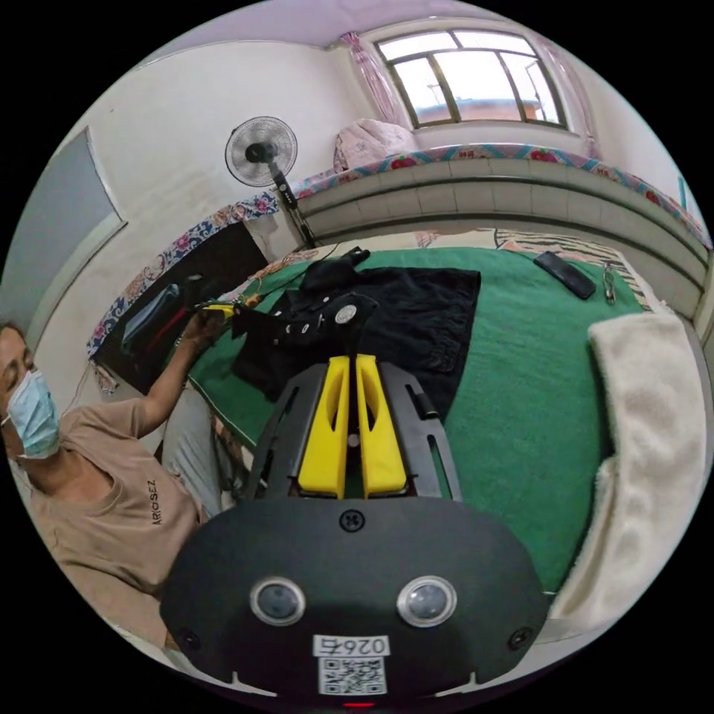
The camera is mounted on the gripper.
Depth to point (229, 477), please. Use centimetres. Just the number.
54
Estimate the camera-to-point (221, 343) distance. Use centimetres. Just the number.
78
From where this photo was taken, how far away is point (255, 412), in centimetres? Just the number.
46
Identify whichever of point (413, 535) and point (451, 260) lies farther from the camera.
point (451, 260)
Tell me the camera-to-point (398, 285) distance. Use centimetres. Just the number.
55
